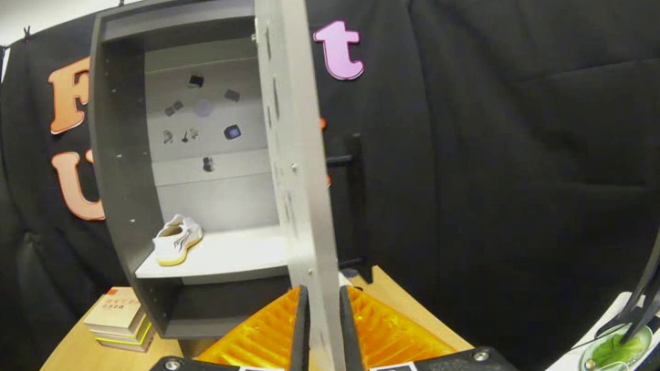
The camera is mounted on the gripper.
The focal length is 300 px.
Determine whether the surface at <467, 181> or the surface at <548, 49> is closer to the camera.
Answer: The surface at <548, 49>, by the look of it.
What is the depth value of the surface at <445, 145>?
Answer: Somewhere near 108.7 centimeters.
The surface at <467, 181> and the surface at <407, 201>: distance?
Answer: I'd say 24.4 centimeters.
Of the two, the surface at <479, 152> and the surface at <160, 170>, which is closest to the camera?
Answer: The surface at <160, 170> is nearer the lens.
